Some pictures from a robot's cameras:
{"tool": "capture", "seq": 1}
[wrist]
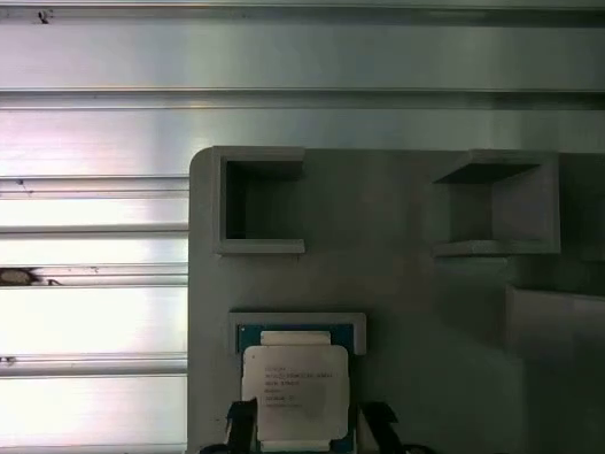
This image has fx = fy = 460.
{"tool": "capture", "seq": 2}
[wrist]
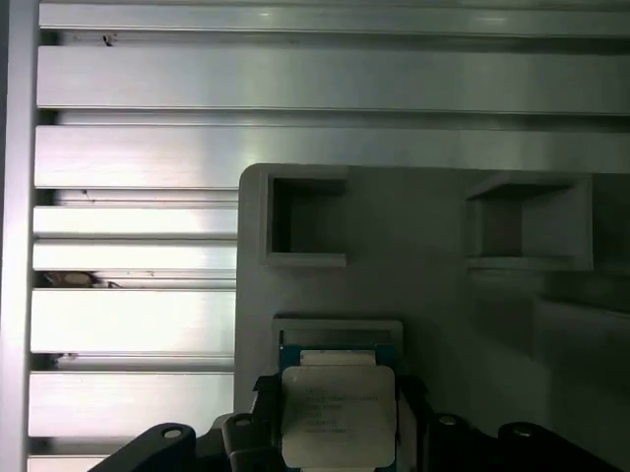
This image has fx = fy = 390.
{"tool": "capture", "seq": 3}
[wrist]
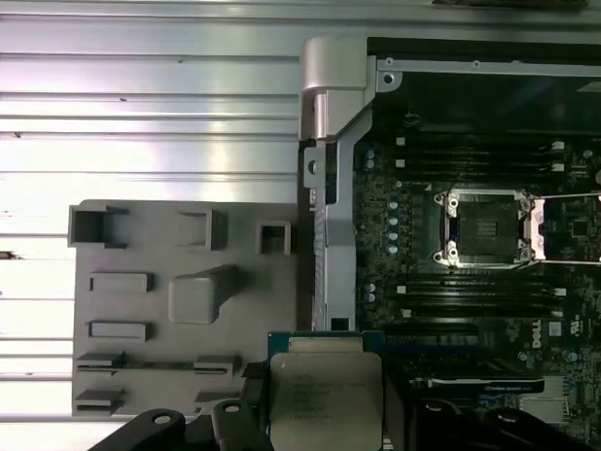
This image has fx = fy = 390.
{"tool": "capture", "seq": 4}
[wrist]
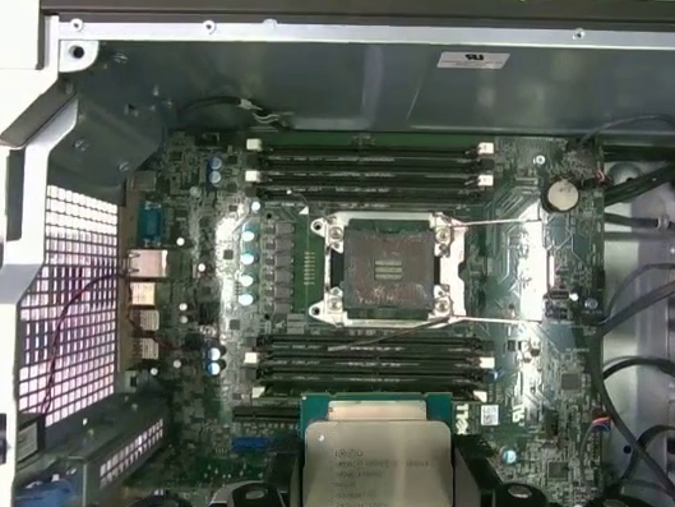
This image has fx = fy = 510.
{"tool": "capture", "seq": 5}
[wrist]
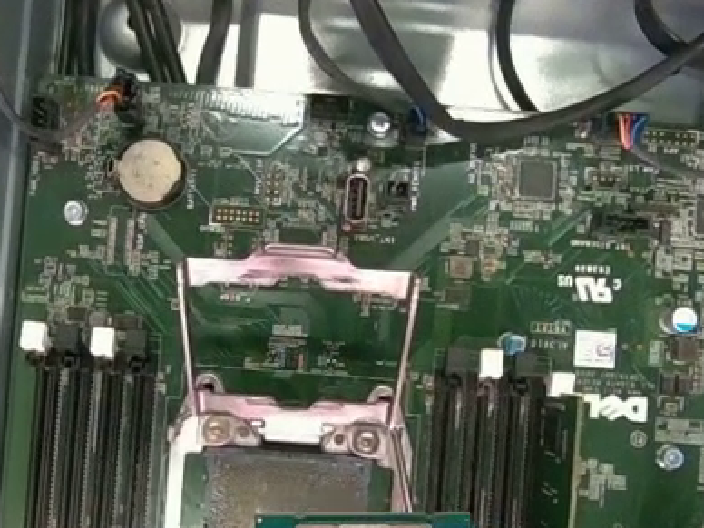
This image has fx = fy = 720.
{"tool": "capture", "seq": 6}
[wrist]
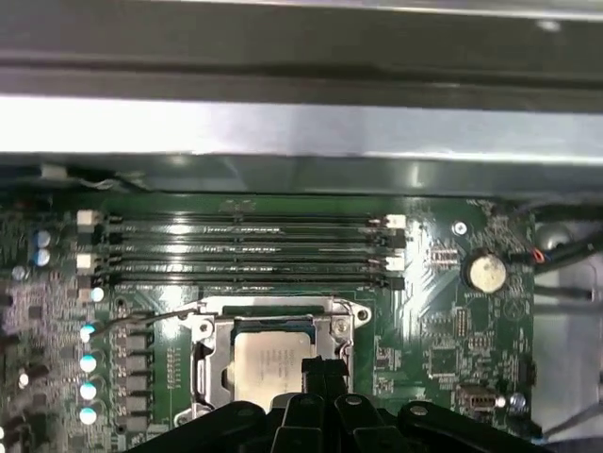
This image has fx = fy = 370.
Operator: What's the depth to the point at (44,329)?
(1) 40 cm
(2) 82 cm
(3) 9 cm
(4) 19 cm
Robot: (4) 19 cm
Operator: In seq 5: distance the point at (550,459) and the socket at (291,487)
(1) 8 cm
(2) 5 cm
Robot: (1) 8 cm
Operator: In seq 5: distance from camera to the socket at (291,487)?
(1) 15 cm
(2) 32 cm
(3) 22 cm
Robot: (3) 22 cm
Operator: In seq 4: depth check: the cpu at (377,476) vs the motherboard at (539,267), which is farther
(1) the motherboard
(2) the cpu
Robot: (1) the motherboard
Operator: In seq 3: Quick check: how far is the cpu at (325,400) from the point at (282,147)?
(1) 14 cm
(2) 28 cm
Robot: (2) 28 cm
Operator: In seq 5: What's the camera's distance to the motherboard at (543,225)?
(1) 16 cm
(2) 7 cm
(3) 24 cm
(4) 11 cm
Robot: (3) 24 cm
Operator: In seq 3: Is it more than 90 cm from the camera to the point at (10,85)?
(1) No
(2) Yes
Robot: (1) No
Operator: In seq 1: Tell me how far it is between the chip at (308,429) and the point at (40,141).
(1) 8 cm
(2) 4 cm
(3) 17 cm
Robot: (3) 17 cm
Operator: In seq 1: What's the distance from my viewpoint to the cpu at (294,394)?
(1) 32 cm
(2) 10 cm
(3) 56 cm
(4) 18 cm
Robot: (4) 18 cm
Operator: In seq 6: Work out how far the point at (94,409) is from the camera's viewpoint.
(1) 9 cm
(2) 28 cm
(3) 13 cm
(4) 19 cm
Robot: (4) 19 cm
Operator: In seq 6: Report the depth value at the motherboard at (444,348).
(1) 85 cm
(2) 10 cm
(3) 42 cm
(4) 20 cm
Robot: (4) 20 cm
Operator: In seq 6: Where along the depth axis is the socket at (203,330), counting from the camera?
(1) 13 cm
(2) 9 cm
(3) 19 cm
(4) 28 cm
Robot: (3) 19 cm
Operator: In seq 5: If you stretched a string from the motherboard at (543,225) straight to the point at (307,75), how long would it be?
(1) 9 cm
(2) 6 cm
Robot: (1) 9 cm
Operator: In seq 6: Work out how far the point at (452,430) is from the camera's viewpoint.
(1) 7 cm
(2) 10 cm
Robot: (2) 10 cm
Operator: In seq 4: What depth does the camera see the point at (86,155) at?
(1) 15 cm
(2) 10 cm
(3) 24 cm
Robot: (3) 24 cm
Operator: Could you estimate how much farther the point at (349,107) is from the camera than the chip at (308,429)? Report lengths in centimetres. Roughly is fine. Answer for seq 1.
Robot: 3 cm
